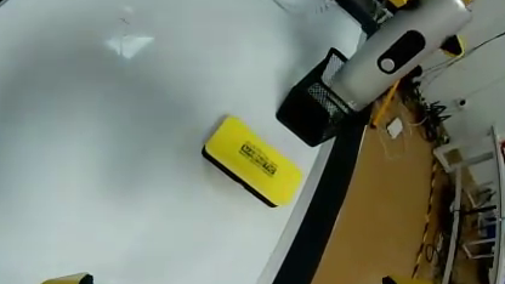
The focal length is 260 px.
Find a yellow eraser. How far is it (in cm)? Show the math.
Location: (251, 163)
Opposite edges: (215, 132), (293, 194)
Size in the image = √((293 - 215)² + (194 - 132)²) = 100 px
True size ≈ 10.9 cm
Depth = focal length · true size / size in the image = 260 · 10.9 / 100 = 28.3 cm
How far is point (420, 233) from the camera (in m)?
1.581
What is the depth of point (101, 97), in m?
0.253
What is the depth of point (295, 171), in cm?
28.7
